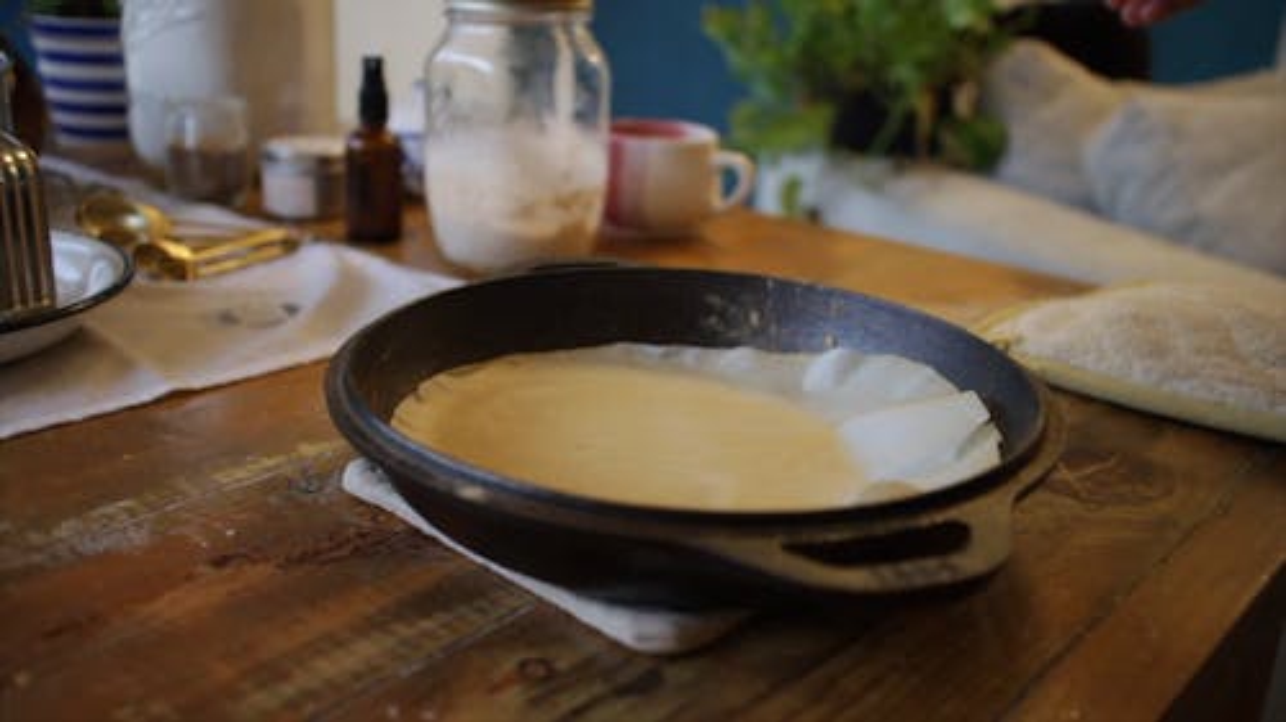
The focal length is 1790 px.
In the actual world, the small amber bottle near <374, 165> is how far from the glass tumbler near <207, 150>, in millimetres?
143 mm
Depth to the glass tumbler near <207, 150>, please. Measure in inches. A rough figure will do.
49 in
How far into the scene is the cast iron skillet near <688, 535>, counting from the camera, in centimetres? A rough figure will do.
71 cm
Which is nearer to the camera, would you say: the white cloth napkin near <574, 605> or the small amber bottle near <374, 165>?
The white cloth napkin
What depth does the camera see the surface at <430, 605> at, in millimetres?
769 mm
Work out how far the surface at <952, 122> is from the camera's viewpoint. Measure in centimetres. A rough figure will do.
183 cm
